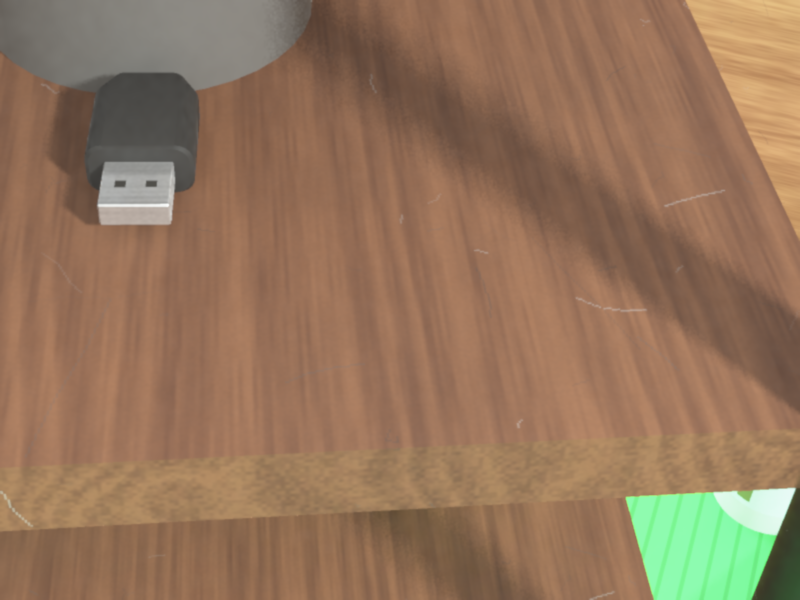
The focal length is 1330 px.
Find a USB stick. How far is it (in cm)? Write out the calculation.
Pixel: (142, 146)
Endpoints: (86, 146), (196, 151)
Size in pixels = √((196 − 86)² + (151 − 146)²) = 110 px
True size ≈ 1.9 cm
Depth = focal length × true size / size in pixels = 1330 × 1.9 / 110 = 23.0 cm
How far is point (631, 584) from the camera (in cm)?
33.8
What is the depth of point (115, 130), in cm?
23.4
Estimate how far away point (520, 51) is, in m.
0.276
